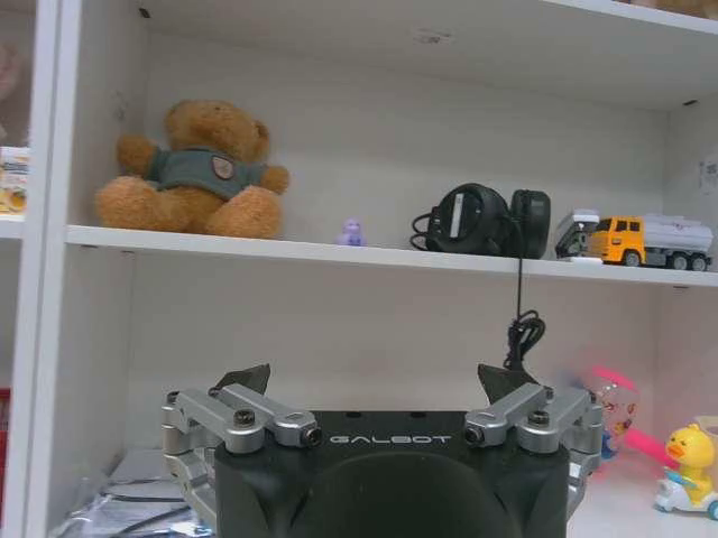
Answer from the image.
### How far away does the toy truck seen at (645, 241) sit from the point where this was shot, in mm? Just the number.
692

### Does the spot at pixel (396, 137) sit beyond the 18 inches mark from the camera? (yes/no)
yes

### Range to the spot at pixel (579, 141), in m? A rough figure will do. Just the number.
0.82

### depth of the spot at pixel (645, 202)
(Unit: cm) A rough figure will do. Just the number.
85

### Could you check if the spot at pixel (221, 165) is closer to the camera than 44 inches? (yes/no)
yes

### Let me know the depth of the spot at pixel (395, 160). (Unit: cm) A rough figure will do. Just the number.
75

